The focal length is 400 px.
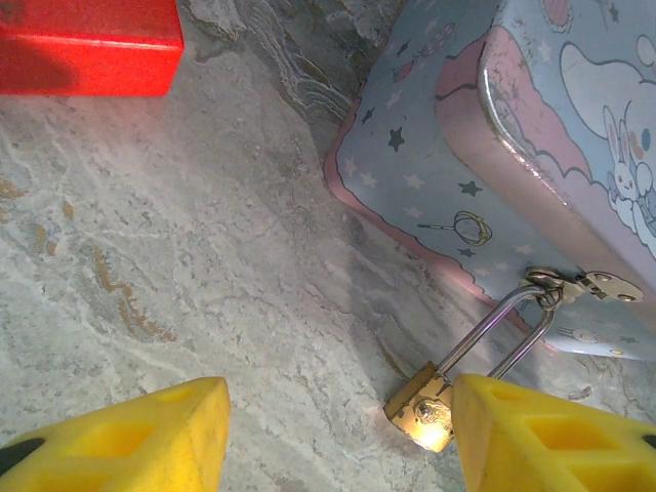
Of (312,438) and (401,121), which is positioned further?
(312,438)

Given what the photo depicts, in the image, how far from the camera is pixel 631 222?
0.12 m

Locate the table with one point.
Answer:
(205, 256)

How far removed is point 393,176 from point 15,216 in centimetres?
10.3

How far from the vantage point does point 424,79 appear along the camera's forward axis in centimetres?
10.8

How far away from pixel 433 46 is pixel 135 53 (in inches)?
3.16

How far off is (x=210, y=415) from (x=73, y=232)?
0.07 meters

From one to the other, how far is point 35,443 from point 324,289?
0.10m

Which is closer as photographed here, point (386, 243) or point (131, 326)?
point (131, 326)

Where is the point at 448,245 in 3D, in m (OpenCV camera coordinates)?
(0.043, 0.000, 0.152)

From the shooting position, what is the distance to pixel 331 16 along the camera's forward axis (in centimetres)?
16.0

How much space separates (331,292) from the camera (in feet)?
0.48

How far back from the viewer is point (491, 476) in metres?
0.07

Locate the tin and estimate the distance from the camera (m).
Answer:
(533,154), 0.093 m

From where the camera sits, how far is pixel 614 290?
0.13 m

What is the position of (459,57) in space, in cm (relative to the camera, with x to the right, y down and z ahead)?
(3.0, -4.5, 9.6)

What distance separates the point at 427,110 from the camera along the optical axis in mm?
102

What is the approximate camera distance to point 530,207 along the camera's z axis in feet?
0.35

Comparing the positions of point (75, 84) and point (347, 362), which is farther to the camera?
point (347, 362)
